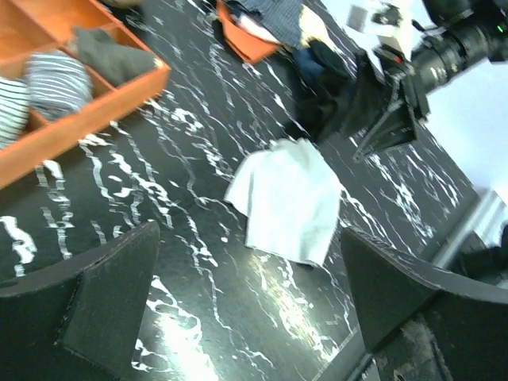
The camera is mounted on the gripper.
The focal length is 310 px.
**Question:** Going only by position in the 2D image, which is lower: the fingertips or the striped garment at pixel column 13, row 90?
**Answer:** The fingertips.

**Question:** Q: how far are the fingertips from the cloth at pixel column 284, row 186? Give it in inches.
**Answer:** About 12.8 inches.

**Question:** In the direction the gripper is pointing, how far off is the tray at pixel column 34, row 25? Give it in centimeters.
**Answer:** About 30.1 centimeters.

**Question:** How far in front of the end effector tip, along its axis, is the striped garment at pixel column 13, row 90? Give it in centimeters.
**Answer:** About 18.1 centimeters.

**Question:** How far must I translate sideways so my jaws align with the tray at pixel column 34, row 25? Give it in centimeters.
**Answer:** Left: 26.0 centimeters.

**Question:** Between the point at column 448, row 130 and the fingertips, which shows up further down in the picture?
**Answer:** The fingertips.

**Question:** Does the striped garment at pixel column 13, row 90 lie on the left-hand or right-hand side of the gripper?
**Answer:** Left.

